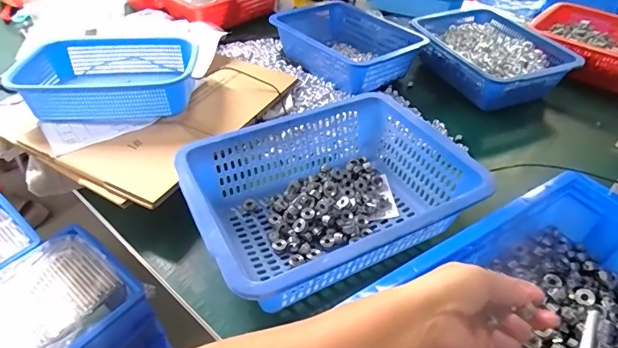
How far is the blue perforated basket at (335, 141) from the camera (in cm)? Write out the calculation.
Edges: (225, 281), (478, 161)
Real span ≈ 39.4 cm
Span in pixels = √((478 − 225)² + (281 − 161)²) = 280 px
Focal length ≈ 400 px
Depth = focal length × real span / span in pixels = 400 × 39.4 / 280 = 56.3 cm
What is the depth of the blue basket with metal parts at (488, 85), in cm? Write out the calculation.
Edges: (412, 19), (550, 91)
Real span ≈ 35.1 cm
Span in pixels = √((550 − 412)² + (91 − 19)²) = 156 px
Depth = focal length × real span / span in pixels = 400 × 35.1 / 156 = 90.0 cm
